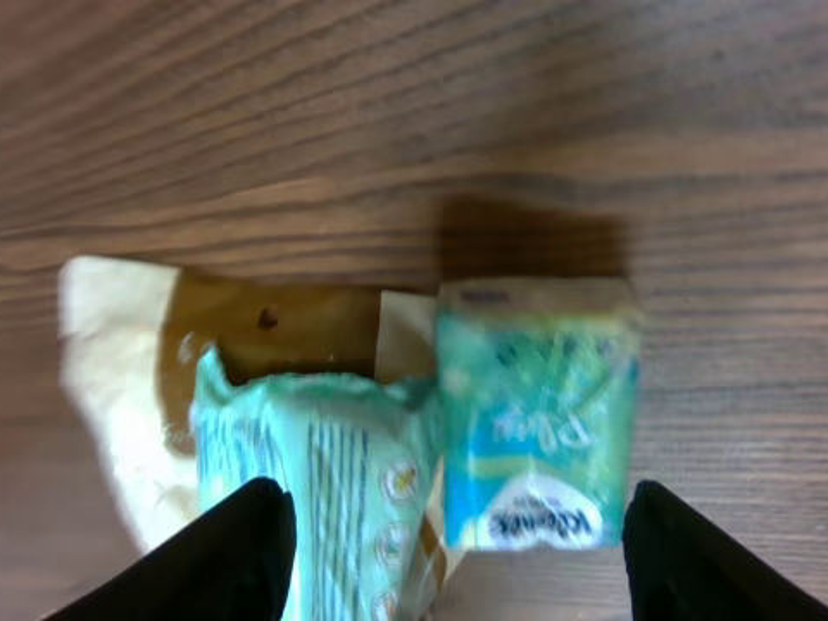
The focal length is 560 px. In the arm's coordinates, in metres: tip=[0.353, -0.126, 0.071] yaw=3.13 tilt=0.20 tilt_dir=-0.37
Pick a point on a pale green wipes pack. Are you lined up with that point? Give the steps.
Pale green wipes pack: at (326, 432)
Going straight down, the gripper lands at: (476, 384)
Error right in the image ≈ -0.041 m
Error up in the image ≈ -0.022 m
Image right, in the arm's axes = (cos(yaw), sin(yaw)) = (cos(3.13), sin(3.13)) = (-1.000, 0.012)
Image up, in the arm's axes = (-sin(yaw), cos(yaw)) = (-0.012, -1.000)
Move = error right × image right + error up × image up = -0.041 × (-1.000, 0.012) + (-0.022) × (-0.012, -1.000) = (0.041, 0.022) m
New position = tip + move = (0.353, -0.126) + (0.041, 0.022) = (0.394, -0.104) m
Length of the move = √(0.041² + 0.022²) = 0.047 m
Lined up (within 0.02 m)? 0.047 ≥ 0.02, so no
